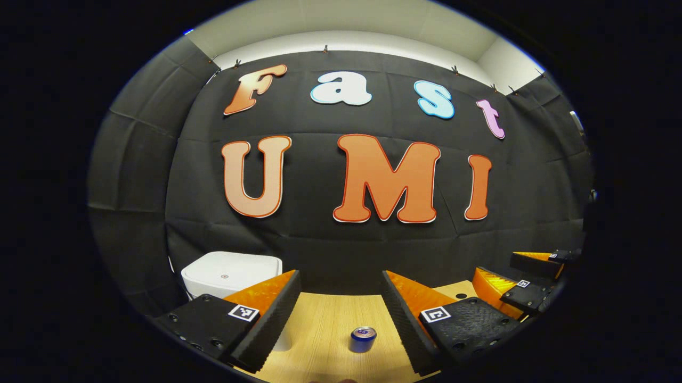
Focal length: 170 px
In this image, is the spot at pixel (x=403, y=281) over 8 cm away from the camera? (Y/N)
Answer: Y.
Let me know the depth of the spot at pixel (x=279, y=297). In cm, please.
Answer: 9.6 cm.
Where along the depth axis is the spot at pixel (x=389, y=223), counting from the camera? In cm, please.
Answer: 57.8 cm.
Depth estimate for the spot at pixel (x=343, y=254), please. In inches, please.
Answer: 23.1 in.
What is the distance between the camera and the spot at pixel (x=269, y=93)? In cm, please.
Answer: 60.6 cm.
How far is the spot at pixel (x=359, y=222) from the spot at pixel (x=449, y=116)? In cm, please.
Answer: 63.2 cm.
